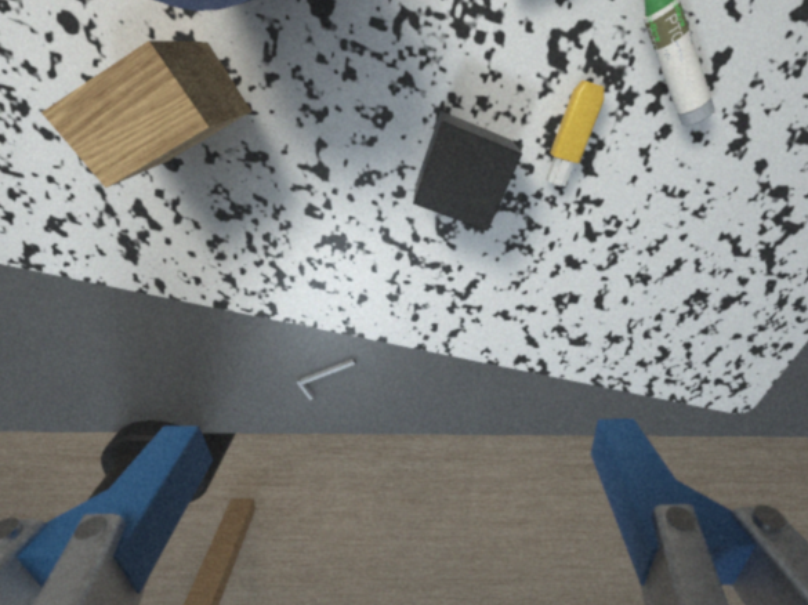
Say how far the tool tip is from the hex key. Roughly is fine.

~27cm.

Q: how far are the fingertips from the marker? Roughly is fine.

~26cm.

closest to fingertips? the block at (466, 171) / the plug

The block.

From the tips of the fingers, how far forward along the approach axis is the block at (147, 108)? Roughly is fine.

~16cm.

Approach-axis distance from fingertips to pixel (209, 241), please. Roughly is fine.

~22cm.

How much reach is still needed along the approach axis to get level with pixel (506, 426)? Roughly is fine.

~22cm.

